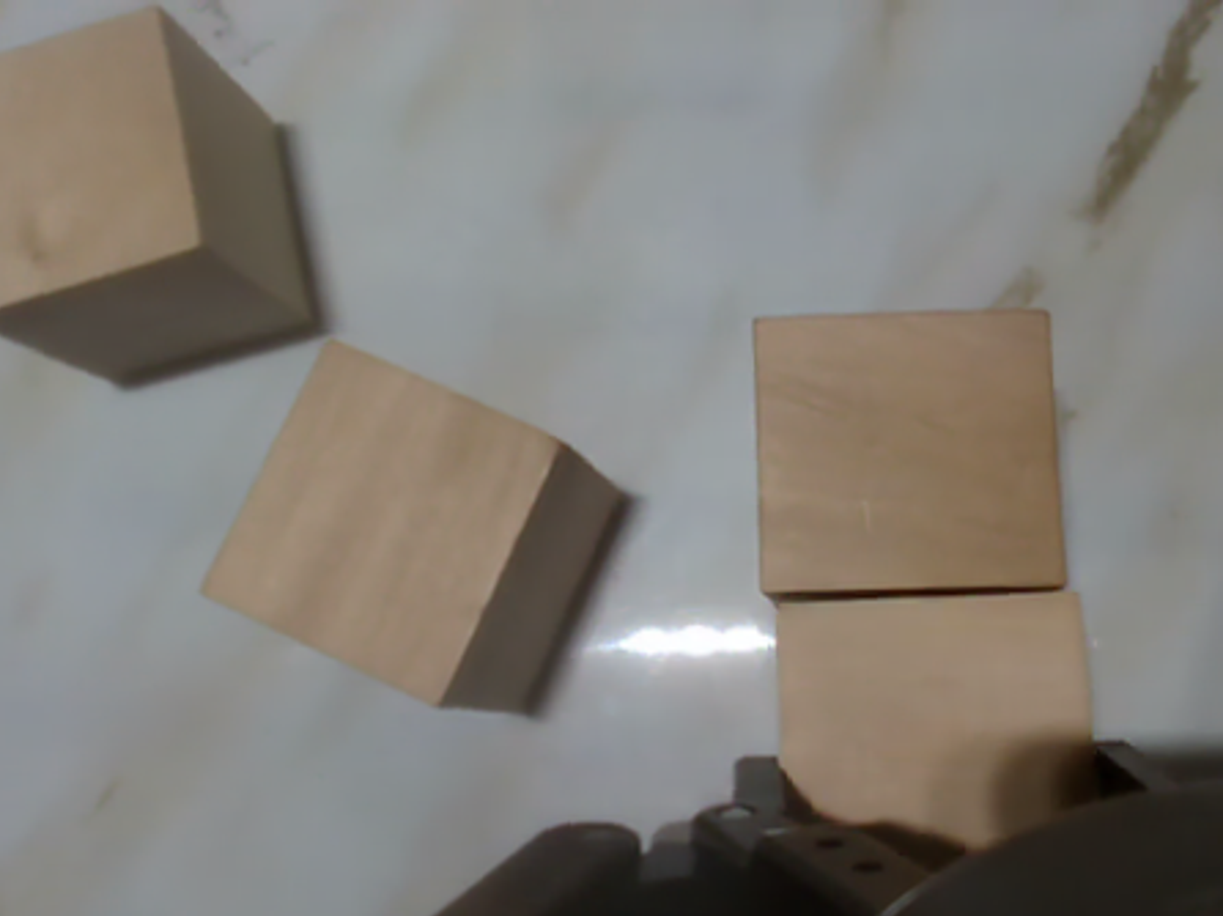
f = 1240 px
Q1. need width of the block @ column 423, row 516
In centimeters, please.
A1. 6.3 centimeters

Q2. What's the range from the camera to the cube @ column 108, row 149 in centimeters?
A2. 23.0 centimeters

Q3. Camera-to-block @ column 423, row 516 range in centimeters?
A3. 21.3 centimeters

